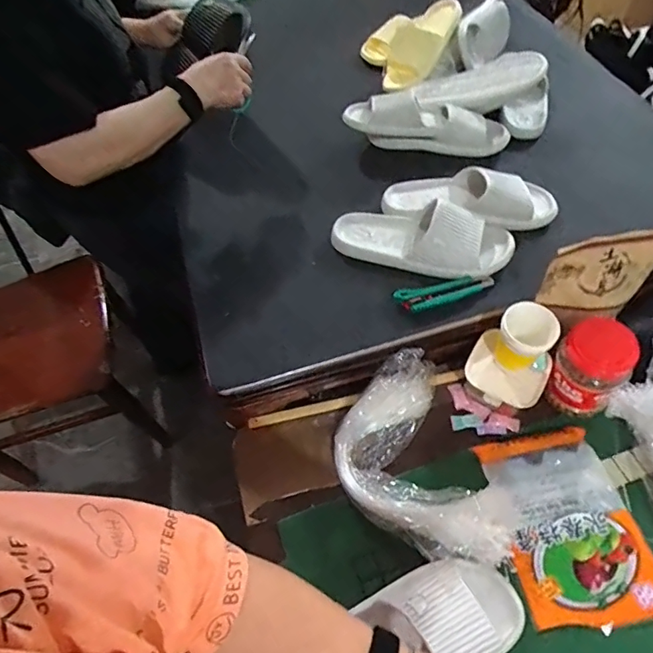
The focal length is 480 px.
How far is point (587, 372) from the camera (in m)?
0.645
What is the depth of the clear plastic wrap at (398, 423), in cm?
67.8
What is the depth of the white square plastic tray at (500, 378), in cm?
72.2
